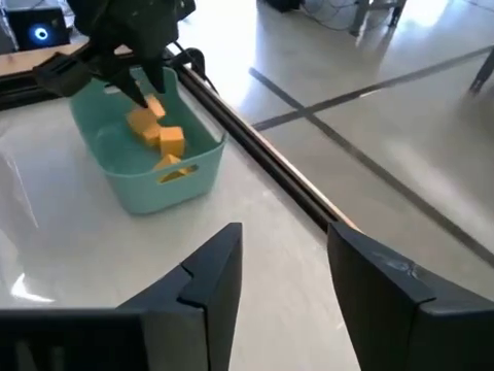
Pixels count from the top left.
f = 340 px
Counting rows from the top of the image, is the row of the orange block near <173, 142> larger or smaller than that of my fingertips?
smaller
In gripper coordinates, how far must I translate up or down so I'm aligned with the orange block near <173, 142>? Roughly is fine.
5 cm down
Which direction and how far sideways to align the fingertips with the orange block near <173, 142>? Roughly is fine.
13 cm to the left
